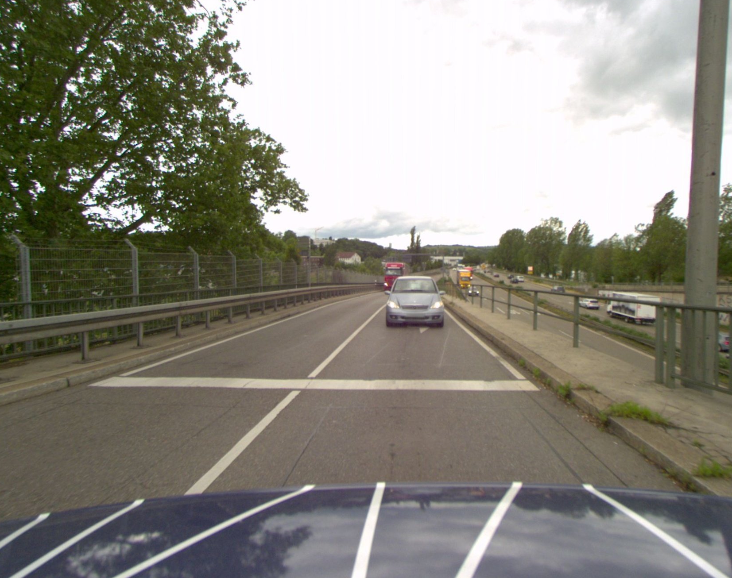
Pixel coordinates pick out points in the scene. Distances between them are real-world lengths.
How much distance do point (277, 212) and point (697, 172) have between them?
18.1 metres

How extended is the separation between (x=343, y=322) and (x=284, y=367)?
6844 mm

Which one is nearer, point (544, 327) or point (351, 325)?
point (351, 325)

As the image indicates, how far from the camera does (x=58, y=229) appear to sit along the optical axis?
400 inches

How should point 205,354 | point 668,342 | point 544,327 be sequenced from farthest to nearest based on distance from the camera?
point 544,327, point 205,354, point 668,342

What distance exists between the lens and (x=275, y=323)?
45.9ft

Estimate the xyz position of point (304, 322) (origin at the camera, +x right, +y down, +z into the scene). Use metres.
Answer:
(-2.19, 1.21, 14.44)

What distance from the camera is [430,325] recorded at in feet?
43.3

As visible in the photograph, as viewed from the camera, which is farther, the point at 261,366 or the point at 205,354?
the point at 205,354

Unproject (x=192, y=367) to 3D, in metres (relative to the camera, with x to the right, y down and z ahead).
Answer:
(-3.23, 1.46, 7.68)

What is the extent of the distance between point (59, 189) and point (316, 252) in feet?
44.3

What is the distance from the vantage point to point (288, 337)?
11.1 meters

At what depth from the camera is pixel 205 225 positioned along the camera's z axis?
13793 mm

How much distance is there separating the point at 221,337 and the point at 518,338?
721 cm

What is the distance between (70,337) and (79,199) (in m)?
7.80

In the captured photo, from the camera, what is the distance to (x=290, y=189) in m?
20.4

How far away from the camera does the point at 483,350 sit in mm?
8642

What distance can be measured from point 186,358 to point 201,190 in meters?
7.05

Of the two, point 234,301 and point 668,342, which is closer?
point 668,342

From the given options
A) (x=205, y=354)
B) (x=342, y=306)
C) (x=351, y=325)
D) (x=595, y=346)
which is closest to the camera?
(x=205, y=354)

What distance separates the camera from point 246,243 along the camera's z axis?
20.2 m

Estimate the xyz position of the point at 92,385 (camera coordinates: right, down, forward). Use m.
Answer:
(-4.15, 1.46, 6.31)

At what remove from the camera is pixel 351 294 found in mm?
33704
